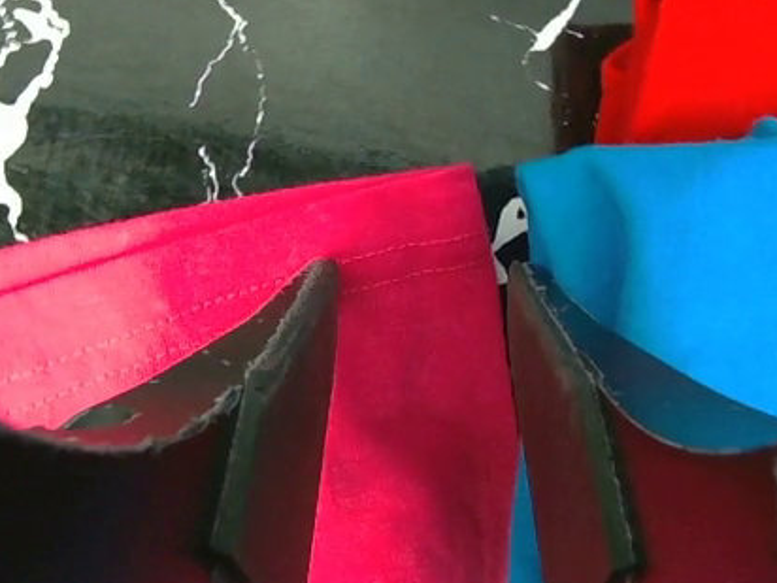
Right now, the cloth at 33,333 is 7.4 centimetres from the gripper tips.
